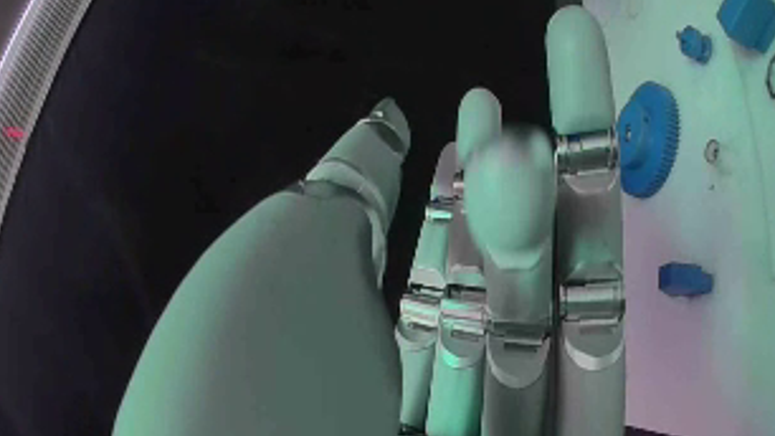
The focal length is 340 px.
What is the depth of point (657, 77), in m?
0.175
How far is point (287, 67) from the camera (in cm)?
70.4
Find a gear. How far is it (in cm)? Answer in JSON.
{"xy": [652, 133], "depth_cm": 16.5}
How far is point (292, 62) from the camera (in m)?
0.705
